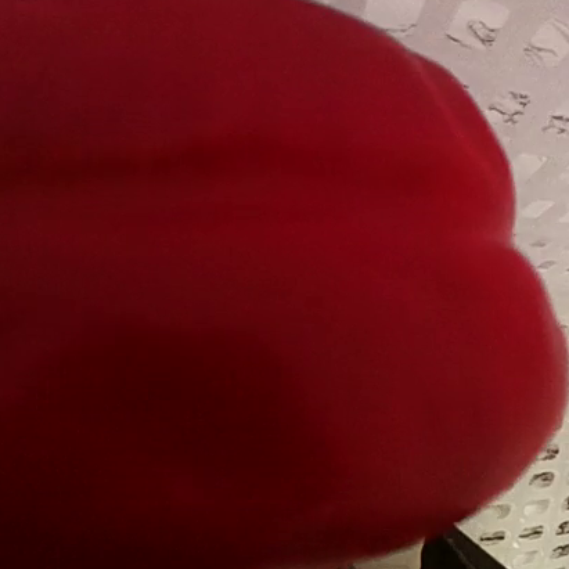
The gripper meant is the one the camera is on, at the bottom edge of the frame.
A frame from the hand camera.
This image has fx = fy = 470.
by how far is the white basket at pixel 564,51 above or below the gripper axis in the wrist cam image

98 millimetres up

How far does the white basket at pixel 564,51 lie from the point of view of this shot?

42 millimetres

Where's the white basket at pixel 564,51 relative to the claw, left or right?

Right

